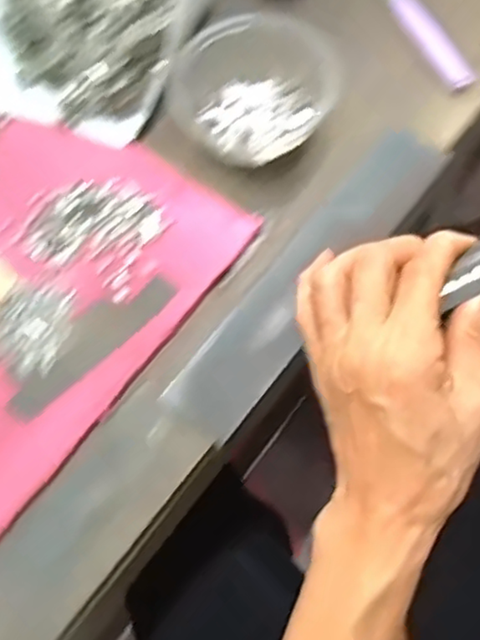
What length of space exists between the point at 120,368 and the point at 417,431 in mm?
202

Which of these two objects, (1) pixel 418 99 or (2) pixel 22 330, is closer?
(2) pixel 22 330

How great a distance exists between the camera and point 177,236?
416mm

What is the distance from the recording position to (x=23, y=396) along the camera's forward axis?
389mm

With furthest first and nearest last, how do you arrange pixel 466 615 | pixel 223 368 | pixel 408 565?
pixel 466 615
pixel 223 368
pixel 408 565

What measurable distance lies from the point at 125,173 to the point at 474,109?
25.1cm

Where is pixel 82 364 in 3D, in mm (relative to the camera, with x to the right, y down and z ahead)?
(-97, 27, 398)

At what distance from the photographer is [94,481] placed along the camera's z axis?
372 millimetres

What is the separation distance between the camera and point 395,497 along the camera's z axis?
0.870 feet

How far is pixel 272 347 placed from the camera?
385mm

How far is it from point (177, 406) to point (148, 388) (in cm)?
2.1

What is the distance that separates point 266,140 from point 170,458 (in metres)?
0.21

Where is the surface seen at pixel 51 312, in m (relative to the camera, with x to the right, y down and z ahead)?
(-0.119, -0.005, 0.406)

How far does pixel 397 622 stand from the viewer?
0.883ft

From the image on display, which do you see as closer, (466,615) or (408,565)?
(408,565)

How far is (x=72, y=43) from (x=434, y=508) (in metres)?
0.39

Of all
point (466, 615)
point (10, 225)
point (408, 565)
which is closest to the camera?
point (408, 565)

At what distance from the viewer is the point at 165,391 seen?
15.28 inches

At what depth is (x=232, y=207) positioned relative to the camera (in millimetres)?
424

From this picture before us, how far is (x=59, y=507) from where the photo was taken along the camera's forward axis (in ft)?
1.20

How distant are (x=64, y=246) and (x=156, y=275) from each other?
6.5cm

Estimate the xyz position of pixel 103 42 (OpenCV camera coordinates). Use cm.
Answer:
(-9.6, -19.5, 44.6)

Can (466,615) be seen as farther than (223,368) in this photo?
Yes
